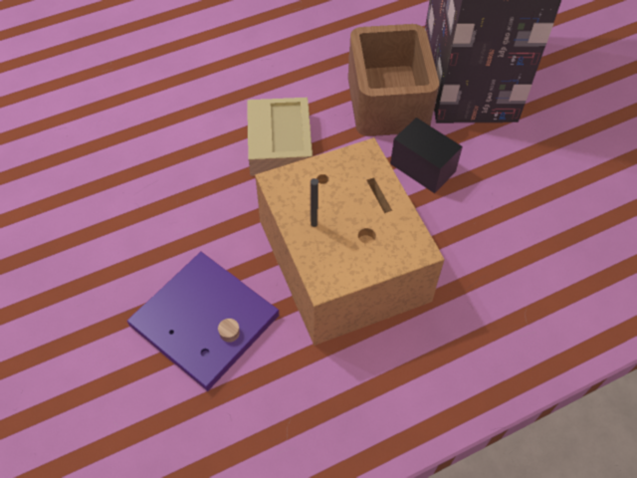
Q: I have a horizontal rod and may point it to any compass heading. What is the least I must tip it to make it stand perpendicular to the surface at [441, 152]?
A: 90°
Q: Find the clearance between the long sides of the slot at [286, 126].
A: 27 millimetres
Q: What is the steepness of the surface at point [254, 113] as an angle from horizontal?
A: 0°
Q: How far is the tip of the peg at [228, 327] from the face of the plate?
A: 9 millimetres
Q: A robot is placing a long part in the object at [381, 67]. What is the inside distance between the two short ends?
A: 69 millimetres
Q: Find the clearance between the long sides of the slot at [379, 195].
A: 7 millimetres
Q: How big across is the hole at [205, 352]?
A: 7 millimetres
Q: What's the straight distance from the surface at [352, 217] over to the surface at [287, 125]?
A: 146 millimetres
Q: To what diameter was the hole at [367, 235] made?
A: 13 millimetres
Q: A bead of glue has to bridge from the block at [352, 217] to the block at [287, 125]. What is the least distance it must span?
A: 32 millimetres
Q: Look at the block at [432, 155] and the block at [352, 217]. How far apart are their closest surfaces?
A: 31 millimetres
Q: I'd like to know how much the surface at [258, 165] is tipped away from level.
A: 90°
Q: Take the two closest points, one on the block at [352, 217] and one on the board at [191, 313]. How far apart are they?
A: 15 millimetres
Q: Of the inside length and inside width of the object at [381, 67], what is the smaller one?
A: 53 millimetres
